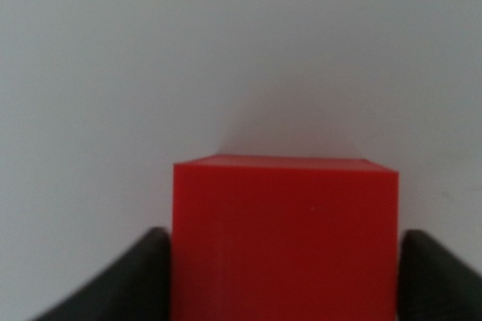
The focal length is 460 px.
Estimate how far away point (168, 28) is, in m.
0.17
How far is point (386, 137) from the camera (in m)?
0.16
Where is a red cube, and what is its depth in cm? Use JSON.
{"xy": [286, 220], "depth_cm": 10.7}
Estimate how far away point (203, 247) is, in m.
0.11
